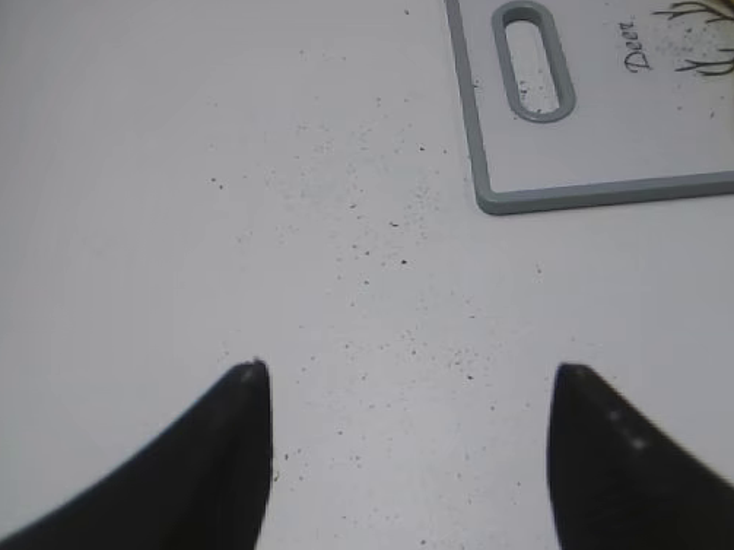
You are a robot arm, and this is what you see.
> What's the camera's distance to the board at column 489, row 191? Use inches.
In this image, the depth of the board at column 489, row 191 is roughly 15.7 inches.
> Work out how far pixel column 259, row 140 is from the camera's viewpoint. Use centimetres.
From the lens, pixel column 259, row 140 is about 44.6 centimetres away.
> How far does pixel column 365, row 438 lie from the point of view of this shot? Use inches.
Pixel column 365, row 438 is at a depth of 13.6 inches.
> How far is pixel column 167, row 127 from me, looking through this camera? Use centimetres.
From the lens, pixel column 167, row 127 is about 46.1 centimetres away.
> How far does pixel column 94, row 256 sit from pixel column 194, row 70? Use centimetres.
Straight-line distance, pixel column 194, row 70 to pixel column 94, row 256: 15.0 centimetres.
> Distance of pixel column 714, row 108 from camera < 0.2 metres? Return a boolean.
false
